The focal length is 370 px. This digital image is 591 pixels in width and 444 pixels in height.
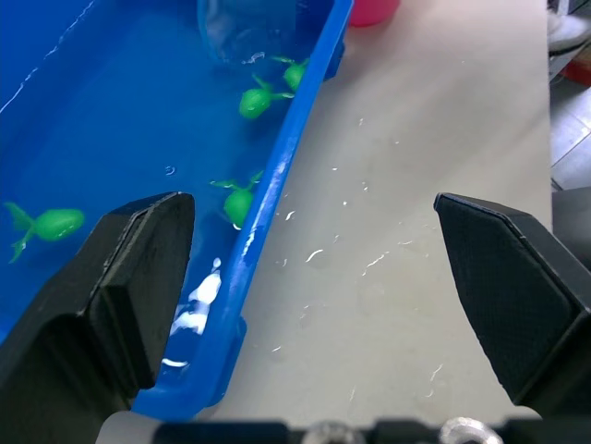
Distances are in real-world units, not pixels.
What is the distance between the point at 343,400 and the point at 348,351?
0.025 m

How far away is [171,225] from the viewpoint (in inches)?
3.11

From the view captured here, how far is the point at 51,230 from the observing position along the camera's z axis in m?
0.187

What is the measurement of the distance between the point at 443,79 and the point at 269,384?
27.6 centimetres

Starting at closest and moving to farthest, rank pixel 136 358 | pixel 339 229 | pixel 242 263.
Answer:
pixel 136 358 → pixel 242 263 → pixel 339 229

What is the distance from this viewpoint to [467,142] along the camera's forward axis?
0.904 feet

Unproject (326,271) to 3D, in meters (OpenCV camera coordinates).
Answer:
(0.019, 0.030, 0.223)

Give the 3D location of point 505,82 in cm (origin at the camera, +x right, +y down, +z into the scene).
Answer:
(18.1, -12.0, 30.9)

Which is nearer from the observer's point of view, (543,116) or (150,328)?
(150,328)

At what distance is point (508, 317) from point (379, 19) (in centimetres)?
31.5

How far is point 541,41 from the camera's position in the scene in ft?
1.109

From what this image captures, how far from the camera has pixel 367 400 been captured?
18.9cm

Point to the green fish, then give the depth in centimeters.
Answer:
(259, 97), 24.5 centimeters

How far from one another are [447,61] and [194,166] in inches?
9.51

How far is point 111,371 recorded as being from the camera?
2.40 inches

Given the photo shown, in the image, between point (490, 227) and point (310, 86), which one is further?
point (310, 86)

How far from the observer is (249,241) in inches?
6.06

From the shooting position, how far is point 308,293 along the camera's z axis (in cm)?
21.7
